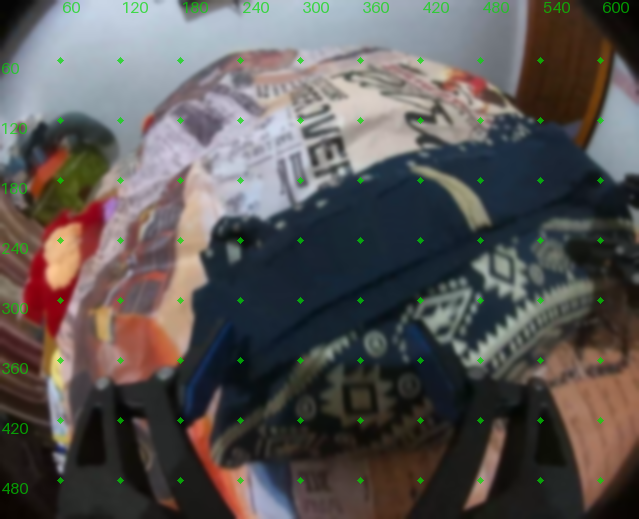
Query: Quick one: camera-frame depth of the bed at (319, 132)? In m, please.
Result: 0.255 m
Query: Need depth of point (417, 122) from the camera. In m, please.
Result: 0.249 m
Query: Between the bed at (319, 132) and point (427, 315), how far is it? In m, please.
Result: 0.231 m
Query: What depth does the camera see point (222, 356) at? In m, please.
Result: 0.089 m
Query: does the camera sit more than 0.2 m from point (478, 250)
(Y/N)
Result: N
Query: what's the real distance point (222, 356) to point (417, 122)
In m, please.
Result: 0.303 m
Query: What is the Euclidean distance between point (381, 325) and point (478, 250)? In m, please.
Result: 0.065 m
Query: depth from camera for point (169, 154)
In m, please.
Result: 0.363 m
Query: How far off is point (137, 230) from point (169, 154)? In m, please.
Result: 0.183 m
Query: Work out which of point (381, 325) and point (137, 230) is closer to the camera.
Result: point (381, 325)
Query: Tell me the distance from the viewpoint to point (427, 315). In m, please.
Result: 0.106 m
